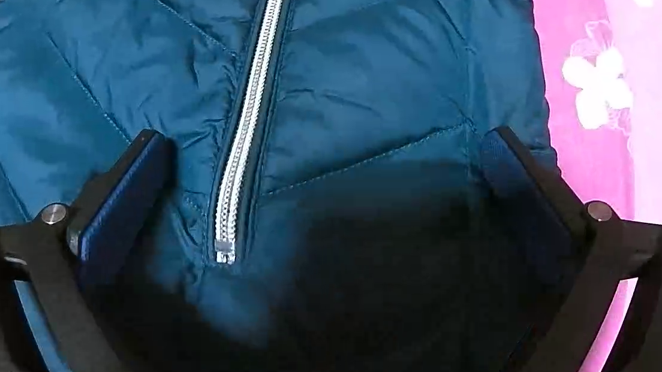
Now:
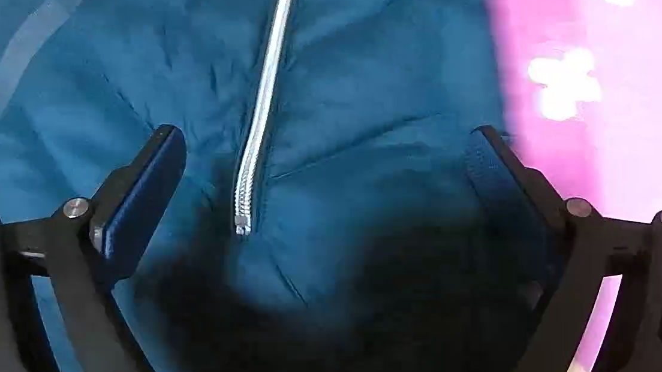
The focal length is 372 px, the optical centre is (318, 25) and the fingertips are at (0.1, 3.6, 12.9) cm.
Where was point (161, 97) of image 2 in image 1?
[126, 80]
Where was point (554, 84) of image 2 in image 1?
[587, 87]
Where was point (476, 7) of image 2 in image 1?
out of view
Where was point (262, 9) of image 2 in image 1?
out of view
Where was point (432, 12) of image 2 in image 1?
out of view
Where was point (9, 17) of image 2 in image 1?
out of view
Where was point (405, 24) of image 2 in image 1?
[423, 12]
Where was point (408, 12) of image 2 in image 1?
out of view
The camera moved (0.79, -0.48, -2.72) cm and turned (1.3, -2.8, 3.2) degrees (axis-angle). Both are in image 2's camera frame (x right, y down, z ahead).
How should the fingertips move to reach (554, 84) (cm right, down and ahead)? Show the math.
Match in image 1: (587, 87)
Lens distortion: too large to triangulate
Depth: about 14.0 cm
Right of the camera: about 10.5 cm
Down from the camera: about 2.6 cm
Offset = (right, down, depth) - fingertips = (10.5, 2.6, 14.0) - (0.1, 3.6, 12.9) = (10.4, -1.0, 1.1) cm
Between the fingers? no
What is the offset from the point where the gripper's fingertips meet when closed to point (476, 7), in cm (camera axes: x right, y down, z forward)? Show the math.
Match in image 1: out of view, so can't triangulate
Depth: about 14.5 cm
Right of the camera: about 6.6 cm
Down from the camera: about -0.8 cm
Offset = (right, down, depth) - fingertips = (6.6, -0.8, 14.5) - (0.1, 3.6, 12.9) = (6.5, -4.4, 1.6) cm
Between the fingers? no
